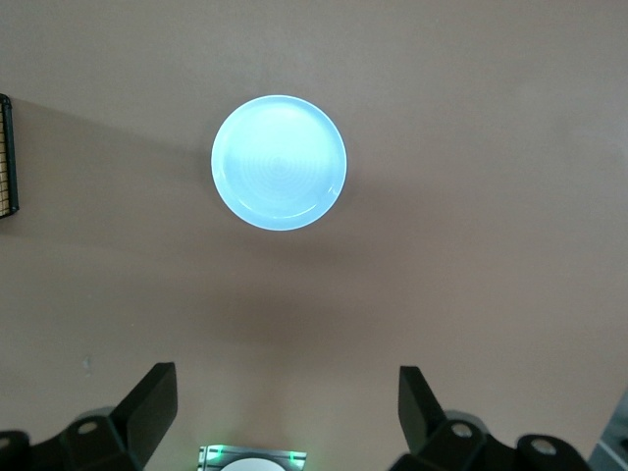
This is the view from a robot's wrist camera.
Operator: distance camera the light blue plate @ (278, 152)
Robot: 534 mm from the camera.
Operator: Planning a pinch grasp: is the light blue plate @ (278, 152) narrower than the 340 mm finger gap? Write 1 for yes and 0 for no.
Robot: 1
